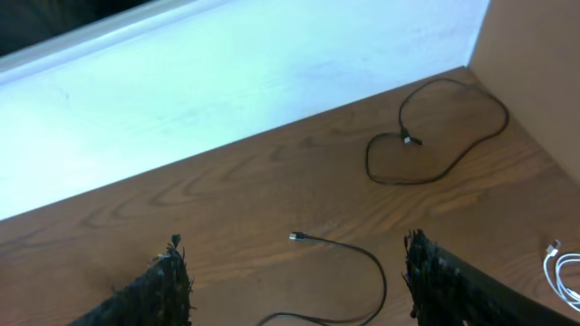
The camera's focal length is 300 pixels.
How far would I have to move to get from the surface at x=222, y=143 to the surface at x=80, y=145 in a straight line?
0.334 m.
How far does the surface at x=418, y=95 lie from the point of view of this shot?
0.768 m.
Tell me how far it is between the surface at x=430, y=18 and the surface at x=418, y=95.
0.190 m.
